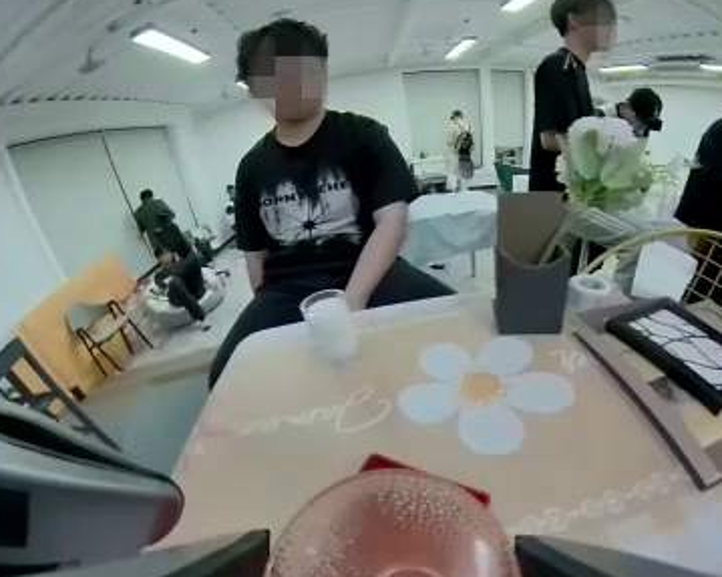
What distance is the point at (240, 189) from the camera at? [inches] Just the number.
34.0
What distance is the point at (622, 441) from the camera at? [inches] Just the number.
7.1
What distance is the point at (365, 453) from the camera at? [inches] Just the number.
9.4
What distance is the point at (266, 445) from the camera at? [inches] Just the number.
10.7
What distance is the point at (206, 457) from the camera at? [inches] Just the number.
10.7
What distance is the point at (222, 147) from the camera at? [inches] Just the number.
183.2
